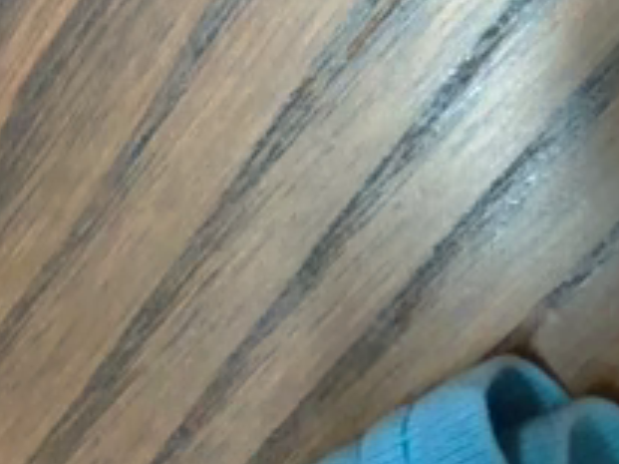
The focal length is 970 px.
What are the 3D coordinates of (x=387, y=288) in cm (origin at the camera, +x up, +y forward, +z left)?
(-0.5, 9.2, -0.8)

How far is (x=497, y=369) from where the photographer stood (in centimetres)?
8.8

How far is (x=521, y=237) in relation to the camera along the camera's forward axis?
0.086m

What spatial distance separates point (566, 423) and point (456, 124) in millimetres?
29

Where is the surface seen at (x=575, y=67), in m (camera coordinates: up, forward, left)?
(0.014, 0.082, -0.023)

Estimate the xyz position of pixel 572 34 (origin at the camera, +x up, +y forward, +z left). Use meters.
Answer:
(0.017, 0.082, -0.023)

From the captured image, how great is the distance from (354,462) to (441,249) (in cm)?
2.3

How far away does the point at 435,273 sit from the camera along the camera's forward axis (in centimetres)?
9.0

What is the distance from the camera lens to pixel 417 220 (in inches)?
3.53

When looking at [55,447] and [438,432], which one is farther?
[55,447]

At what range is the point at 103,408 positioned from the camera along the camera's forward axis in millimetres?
107

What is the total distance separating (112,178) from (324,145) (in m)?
0.024

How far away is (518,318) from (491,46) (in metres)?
0.025

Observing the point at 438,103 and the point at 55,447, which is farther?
the point at 55,447

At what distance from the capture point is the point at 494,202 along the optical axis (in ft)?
0.284

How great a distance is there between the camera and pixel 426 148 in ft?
0.289

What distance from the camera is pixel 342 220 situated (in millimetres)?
93

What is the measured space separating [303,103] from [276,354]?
25 mm

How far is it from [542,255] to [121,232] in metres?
0.043

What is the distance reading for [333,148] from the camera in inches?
3.61
